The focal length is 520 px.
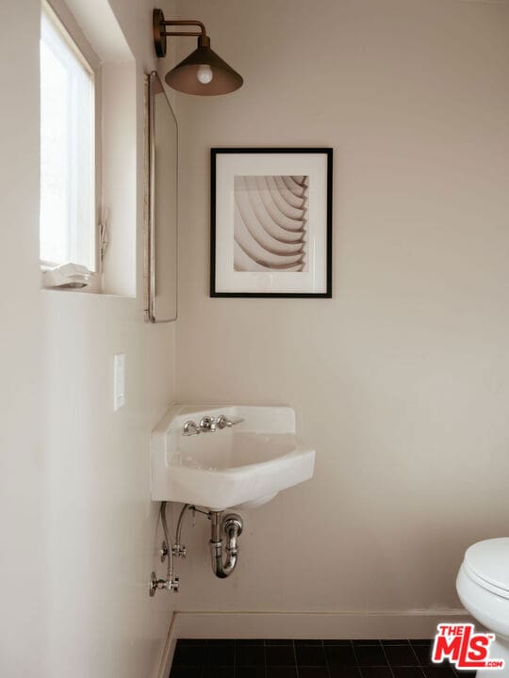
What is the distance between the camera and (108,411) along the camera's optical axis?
1140mm

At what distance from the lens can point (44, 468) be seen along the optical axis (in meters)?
0.79

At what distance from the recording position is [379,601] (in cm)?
208

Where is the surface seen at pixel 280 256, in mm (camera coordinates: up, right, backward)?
(321, 101, -2039)

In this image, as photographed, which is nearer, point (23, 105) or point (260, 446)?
point (23, 105)

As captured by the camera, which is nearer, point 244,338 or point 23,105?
point 23,105

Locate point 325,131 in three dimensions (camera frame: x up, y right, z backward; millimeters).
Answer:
(810, 277, -2039)

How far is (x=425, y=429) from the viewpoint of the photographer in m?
2.08

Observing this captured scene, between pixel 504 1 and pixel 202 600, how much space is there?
8.59 ft

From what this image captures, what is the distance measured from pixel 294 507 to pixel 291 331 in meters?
0.70

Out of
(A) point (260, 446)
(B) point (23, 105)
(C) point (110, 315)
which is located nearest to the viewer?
(B) point (23, 105)

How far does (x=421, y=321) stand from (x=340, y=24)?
3.93 ft

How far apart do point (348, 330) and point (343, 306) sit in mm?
98

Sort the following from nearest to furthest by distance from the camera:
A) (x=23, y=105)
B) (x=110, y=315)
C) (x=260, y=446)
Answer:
(x=23, y=105) → (x=110, y=315) → (x=260, y=446)

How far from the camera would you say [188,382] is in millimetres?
2084

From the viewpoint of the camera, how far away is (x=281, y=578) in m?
2.08

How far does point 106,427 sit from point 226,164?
1.27 m

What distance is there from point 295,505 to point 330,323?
2.41ft

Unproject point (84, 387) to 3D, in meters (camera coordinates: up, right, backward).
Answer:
(-0.09, -0.32, -0.98)

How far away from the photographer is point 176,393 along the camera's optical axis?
209 centimetres

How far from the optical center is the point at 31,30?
712 mm

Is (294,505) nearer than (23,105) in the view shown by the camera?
No

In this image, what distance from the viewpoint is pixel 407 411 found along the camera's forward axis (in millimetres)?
2074
